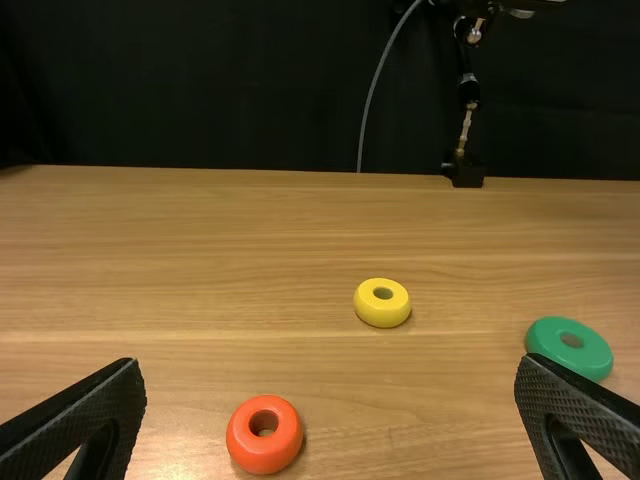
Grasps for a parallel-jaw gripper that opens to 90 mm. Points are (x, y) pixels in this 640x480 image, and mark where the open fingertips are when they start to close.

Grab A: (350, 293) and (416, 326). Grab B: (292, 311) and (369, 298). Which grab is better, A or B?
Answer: A

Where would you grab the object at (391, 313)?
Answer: [[340, 301], [421, 317]]

